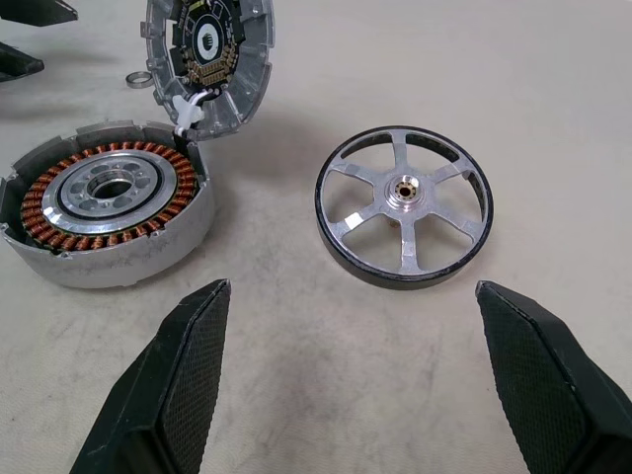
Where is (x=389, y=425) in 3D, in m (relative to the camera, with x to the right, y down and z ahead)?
(0.026, 0.064, 0.130)

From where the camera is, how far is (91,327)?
15.2 centimetres

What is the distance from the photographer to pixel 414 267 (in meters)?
0.16

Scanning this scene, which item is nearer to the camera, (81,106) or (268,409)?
(268,409)

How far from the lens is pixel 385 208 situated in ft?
0.59

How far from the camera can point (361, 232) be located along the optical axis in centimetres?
18.4

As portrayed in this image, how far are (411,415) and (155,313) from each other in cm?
10.5

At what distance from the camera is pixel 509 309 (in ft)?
0.29

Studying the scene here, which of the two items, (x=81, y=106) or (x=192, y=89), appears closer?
(x=192, y=89)

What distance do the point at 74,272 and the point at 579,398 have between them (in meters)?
0.17

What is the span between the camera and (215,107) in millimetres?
178

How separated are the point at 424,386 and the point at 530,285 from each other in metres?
0.07

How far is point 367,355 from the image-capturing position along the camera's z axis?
14.7 centimetres

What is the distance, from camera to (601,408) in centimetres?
6.2

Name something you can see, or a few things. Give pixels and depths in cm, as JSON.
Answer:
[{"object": "spoked rotor", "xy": [403, 205], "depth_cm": 17.9}, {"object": "lid", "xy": [209, 61], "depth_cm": 17.8}, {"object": "motor housing", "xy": [108, 202], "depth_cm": 16.9}]

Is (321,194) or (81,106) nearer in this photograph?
(321,194)

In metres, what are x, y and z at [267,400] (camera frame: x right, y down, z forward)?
(-0.015, 0.057, 0.134)

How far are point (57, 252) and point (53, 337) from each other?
1.31 inches
